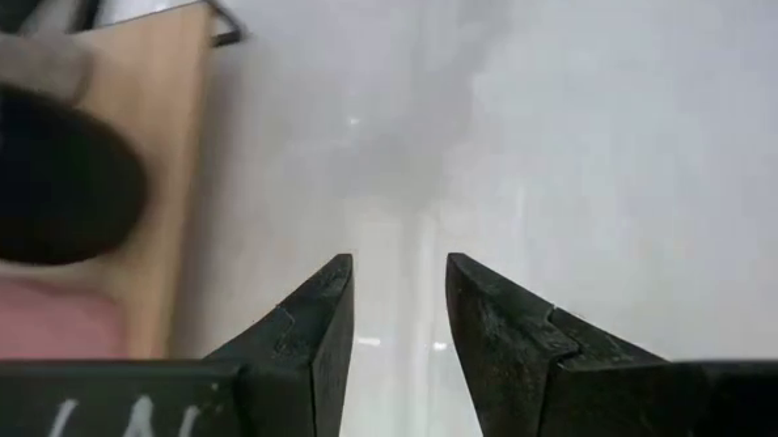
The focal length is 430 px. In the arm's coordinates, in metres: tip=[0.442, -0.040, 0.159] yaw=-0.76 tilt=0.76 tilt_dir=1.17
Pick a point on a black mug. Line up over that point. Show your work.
Black mug: pixel (42, 175)
Going straight down, the gripper lands at: (465, 324)
Offset right in the image ≈ -0.197 m
Offset up in the image ≈ 0.071 m
Image right, in the arm's axes = (cos(yaw), sin(yaw)) = (cos(-0.76), sin(-0.76)) = (0.725, -0.689)
Image up, in the arm's axes = (-sin(yaw), cos(yaw)) = (0.689, 0.725)
Move = offset right * image right + offset up * image up = -0.197 * (0.725, -0.689) + 0.071 * (0.689, 0.725) = (-0.094, 0.187) m
Goal = tip + move = (0.442, -0.040) + (-0.094, 0.187) = (0.348, 0.147) m
Length of the move = sqrt((-0.094)^2 + 0.187^2) = 0.209 m
Lined up before the move (within 0.02 m)? 0.209 >= 0.02, so no
